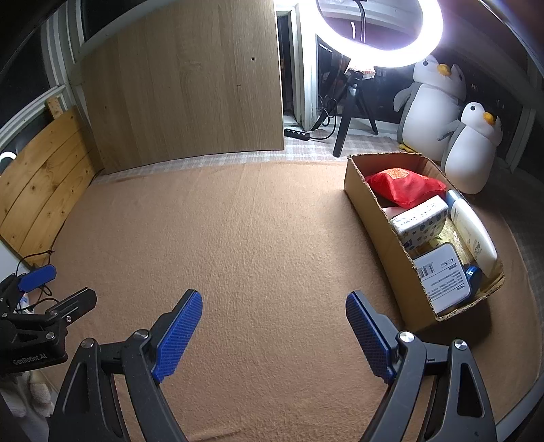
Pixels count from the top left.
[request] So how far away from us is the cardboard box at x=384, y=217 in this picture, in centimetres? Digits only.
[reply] 21.5
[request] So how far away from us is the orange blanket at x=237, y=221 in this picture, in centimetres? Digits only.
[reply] 31.3
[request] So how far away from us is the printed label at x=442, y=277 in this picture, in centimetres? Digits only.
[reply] 16.7
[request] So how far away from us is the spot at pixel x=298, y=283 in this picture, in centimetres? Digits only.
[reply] 24.5
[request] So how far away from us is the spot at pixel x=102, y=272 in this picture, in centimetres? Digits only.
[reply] 27.6
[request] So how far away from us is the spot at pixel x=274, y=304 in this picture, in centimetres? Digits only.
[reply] 23.2
